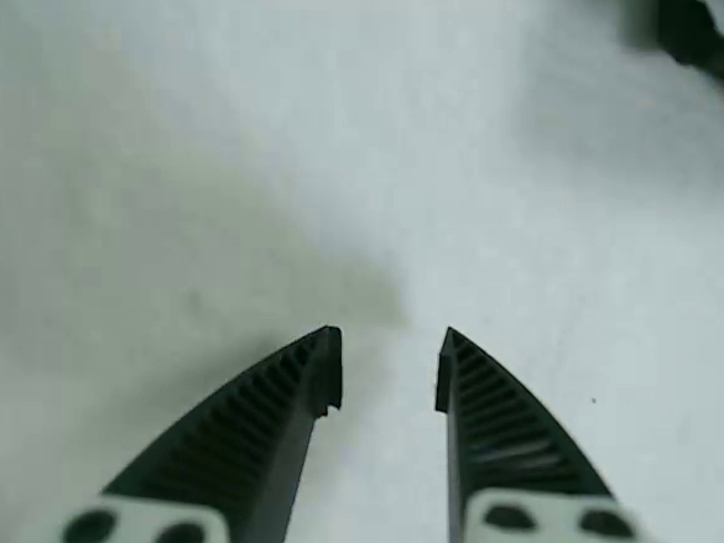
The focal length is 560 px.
Judge whether pixel (433, 182) lies more than 8.6 centimeters away from the camera. Write 1 for yes and 0 for no. Answer: 1
Depth of pixel (136, 343) from the viewer in centimeters? Answer: It's roughly 12.8 centimeters from the lens.
Can you tell how far pixel (480, 484) is from the camera in centimeters? Answer: Depth: 8.4 centimeters.
How far does pixel (22, 156) lie from the point of view of this shot in centimeters? Answer: 12.3 centimeters, roughly.
Tell me the distance from the viewpoint to pixel (303, 342). Measure in centimeters. Answer: Maybe 12.0 centimeters.
Estimate the camera's range to pixel (399, 328). Measure in centimeters. Answer: The depth is 14.0 centimeters.
